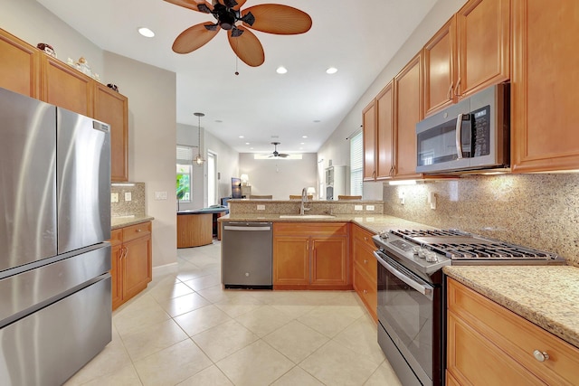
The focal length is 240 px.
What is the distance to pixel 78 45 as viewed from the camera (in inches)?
108

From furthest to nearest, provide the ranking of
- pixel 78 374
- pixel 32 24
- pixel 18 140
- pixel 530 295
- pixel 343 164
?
pixel 343 164 → pixel 32 24 → pixel 78 374 → pixel 18 140 → pixel 530 295

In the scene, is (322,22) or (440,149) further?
(322,22)

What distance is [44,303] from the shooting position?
57.1 inches

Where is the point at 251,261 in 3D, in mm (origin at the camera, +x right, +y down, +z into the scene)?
(-476, 851, 2965)

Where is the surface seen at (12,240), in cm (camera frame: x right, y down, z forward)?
(-148, 26, 128)

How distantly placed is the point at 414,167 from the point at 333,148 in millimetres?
5594

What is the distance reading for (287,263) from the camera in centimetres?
296

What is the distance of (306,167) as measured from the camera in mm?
11164

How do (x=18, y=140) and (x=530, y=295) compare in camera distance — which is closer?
(x=530, y=295)

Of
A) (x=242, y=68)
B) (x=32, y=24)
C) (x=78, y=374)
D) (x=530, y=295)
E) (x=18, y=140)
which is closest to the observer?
(x=530, y=295)

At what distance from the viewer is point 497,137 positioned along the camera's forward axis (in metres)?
1.16

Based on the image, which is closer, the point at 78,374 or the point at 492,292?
the point at 492,292

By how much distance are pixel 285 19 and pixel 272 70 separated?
6.28 ft

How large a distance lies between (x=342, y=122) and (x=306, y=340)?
526 cm

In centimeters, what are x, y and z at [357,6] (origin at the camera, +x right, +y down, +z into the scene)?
(64, -173, 223)

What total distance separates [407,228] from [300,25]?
6.27 feet

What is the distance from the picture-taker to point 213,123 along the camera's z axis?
6.23 m

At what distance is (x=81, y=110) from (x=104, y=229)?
1.30 meters

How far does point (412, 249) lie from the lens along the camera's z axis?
4.77ft

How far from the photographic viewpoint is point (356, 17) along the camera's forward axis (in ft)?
7.77

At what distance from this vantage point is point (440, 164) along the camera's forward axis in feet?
5.09

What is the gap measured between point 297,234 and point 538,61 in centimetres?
239
